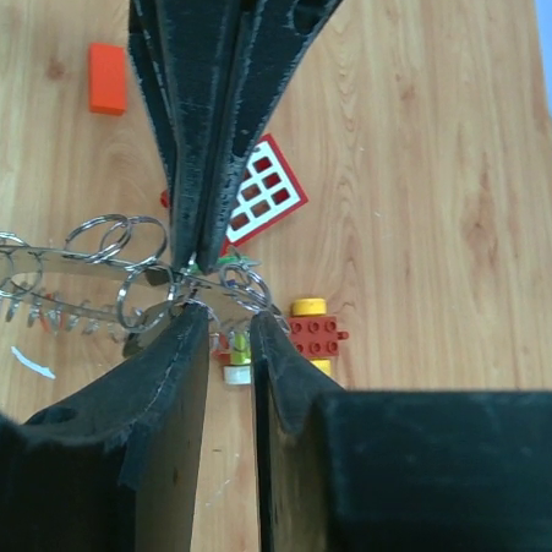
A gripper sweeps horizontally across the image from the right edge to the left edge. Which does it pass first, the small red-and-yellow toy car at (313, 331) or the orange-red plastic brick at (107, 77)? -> The small red-and-yellow toy car
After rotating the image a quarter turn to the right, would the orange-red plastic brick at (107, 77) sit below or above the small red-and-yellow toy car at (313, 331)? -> Above
